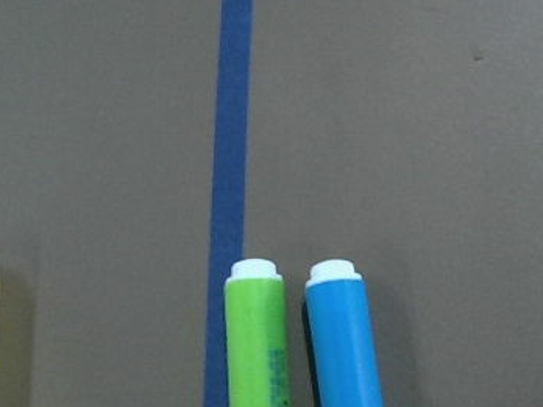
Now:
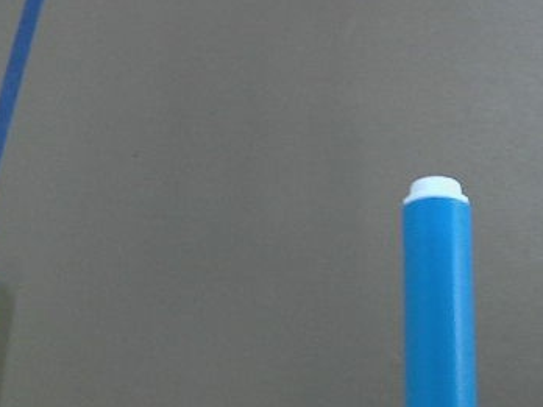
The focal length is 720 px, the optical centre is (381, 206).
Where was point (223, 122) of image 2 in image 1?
out of view
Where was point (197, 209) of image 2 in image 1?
out of view
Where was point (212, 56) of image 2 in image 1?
out of view
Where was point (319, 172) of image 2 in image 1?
out of view
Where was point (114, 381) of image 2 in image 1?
out of view
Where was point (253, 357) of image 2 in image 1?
out of view
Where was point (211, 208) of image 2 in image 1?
out of view
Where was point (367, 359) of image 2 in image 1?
out of view
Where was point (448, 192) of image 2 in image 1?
out of view
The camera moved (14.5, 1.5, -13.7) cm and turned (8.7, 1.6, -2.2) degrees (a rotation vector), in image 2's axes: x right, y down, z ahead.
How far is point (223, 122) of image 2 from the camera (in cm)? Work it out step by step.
Match in image 1: out of view, so can't triangulate
Depth ≈ 35.7 cm
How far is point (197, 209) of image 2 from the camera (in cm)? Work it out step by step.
Match in image 1: out of view, so can't triangulate
Depth ≈ 34.0 cm
